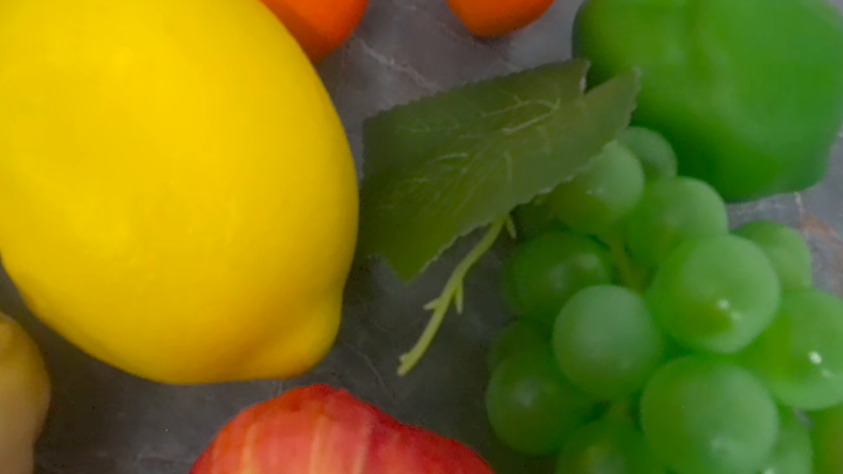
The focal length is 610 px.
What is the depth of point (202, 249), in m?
0.09
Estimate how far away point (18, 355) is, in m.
0.11
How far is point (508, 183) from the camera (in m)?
0.11
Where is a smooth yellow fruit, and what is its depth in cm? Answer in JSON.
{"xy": [139, 141], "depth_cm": 9.1}
